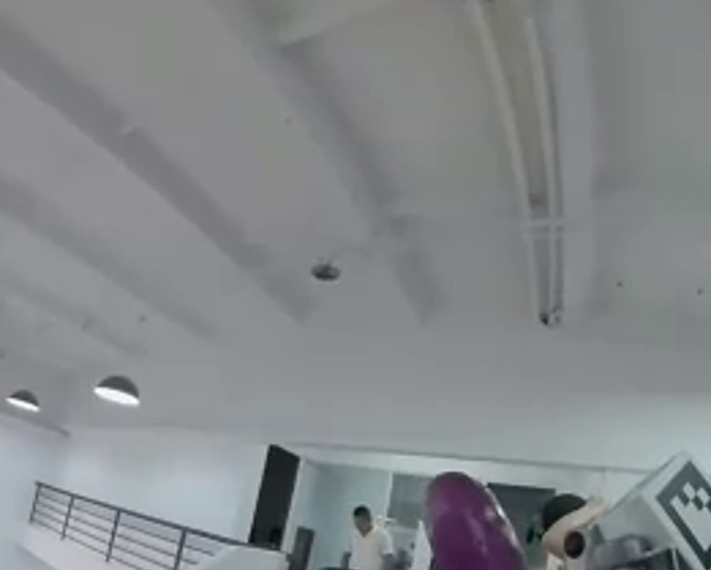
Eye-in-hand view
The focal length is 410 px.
Operator: Depth to point (431,320), please.
Robot: About 4.14 metres.
Operator: Please determine whether point (235,424) is closer to the camera than point (83,413). Answer yes or no.
Robot: Yes
Operator: Find the distance between point (567,205) and the camera.
Robot: Close to 2.66 metres.
Operator: So is point (366,178) further from the camera than 1 metre, would you say? Answer yes or no.
Robot: Yes
Operator: What's the distance from my viewpoint to point (58,208)?
Robot: Approximately 3.47 metres.
Operator: Estimate the real-world distance between point (83,413) and point (567,205).
Robot: I get 6.59 metres.
